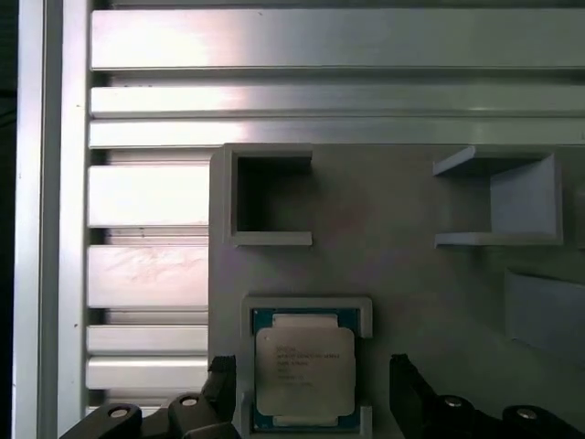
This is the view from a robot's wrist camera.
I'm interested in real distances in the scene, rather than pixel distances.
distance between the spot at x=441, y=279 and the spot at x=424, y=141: 69 mm.
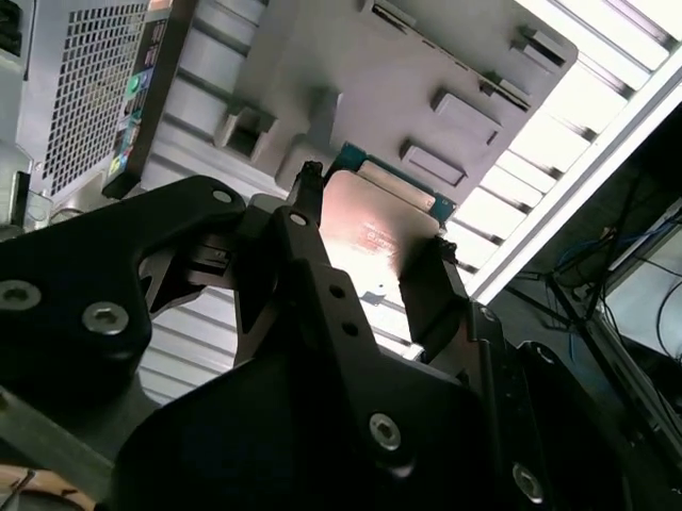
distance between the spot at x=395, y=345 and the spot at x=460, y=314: 385 mm.
